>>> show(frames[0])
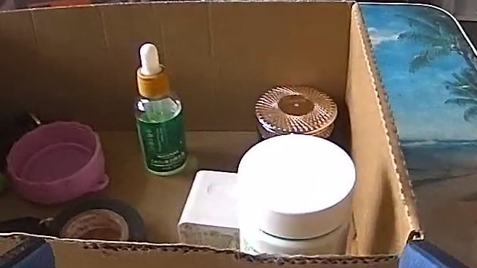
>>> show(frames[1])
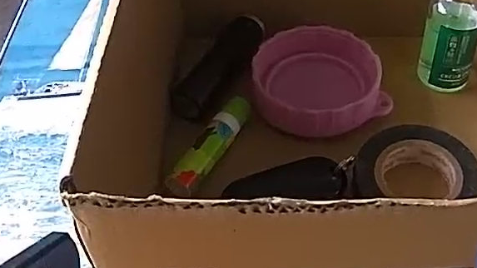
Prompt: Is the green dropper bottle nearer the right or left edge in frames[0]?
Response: left

